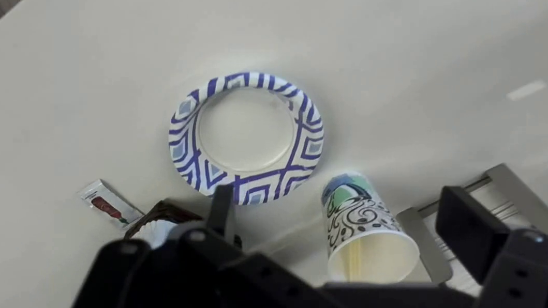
what depth is the cup at (363,215) at
Give it in cm. Roughly is fine. Digits only.
Answer: 37
Not the pixel distance, the real one: how far is the cup at (363,215) from the spot at (113,131) (cm)? Roughly is fine. Digits only.
Answer: 26
I want to know how far the spot at (459,121) is from the camera. Give it in cm. Roughly is fine. Digits only.
Answer: 42
